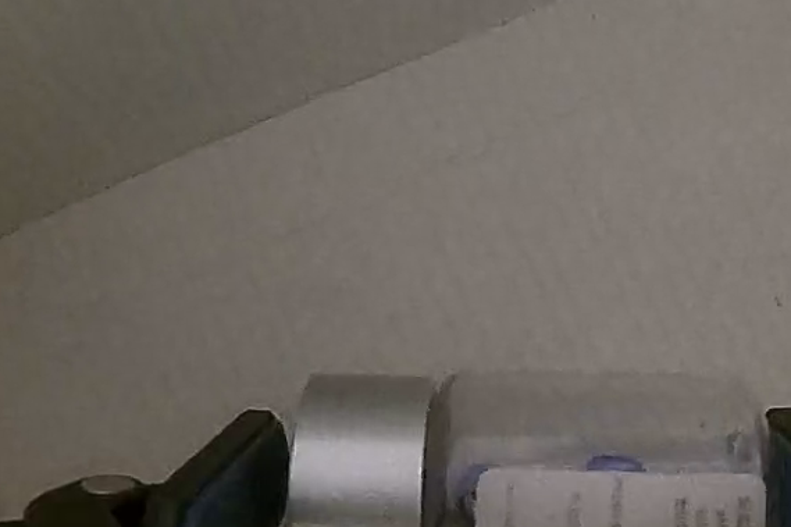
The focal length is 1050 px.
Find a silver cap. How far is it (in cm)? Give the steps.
Pixel: (359, 431)
Edge pixels: (288, 489), (427, 497)
Apparent size = √((427 − 288)² + (497 − 489)²) = 139 px
Physical size ≈ 1.8 cm
Depth = focal length × physical size / apparent size = 1050 × 1.8 / 139 = 13.6 cm
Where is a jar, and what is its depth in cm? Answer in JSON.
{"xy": [583, 506], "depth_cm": 13.3}
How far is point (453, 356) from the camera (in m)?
0.18
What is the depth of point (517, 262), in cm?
18.9
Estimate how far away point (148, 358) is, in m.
0.18
